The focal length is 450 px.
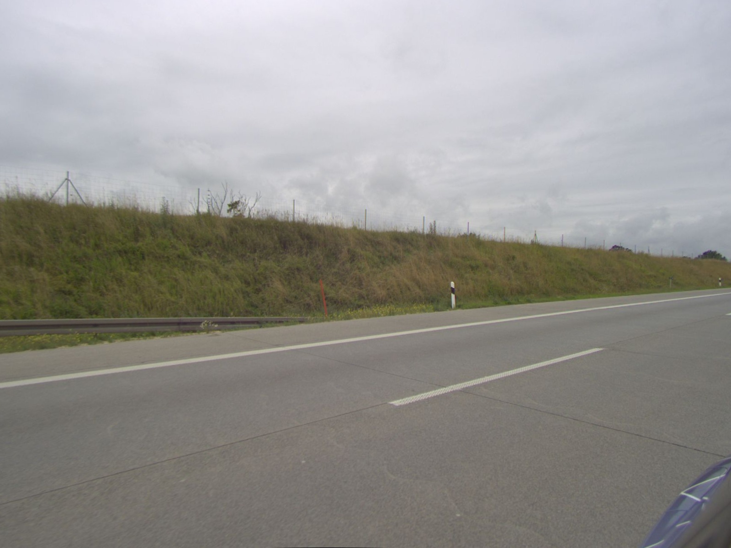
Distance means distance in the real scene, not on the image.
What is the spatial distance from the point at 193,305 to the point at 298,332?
549cm

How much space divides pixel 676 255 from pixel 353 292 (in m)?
66.0

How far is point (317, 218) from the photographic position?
23695mm

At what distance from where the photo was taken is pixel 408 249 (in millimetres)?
26398

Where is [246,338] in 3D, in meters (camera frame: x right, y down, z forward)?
(-2.61, 1.36, 9.74)

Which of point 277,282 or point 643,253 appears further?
point 643,253

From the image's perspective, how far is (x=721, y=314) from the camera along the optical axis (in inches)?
655

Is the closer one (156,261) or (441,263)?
(156,261)

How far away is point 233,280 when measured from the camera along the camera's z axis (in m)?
16.4

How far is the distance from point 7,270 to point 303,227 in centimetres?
1250

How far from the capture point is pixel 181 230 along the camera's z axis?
1743 centimetres

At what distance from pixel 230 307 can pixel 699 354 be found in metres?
12.4

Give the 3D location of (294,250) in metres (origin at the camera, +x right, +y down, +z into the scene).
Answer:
(-3.20, -1.03, 20.15)

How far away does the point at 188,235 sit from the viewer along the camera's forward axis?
56.5 feet

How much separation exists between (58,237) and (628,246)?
183ft

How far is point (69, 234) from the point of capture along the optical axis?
14286 millimetres

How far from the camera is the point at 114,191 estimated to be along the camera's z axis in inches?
662

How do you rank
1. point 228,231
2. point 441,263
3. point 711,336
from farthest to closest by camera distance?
point 441,263 > point 228,231 > point 711,336

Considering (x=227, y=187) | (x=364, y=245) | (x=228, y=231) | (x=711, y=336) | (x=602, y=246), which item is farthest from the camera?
(x=602, y=246)

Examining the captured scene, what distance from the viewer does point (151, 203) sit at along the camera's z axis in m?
18.1

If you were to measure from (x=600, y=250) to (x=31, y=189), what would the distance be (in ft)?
155

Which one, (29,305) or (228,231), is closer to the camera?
(29,305)

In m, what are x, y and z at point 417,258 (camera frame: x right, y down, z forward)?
(2.78, -0.80, 24.90)
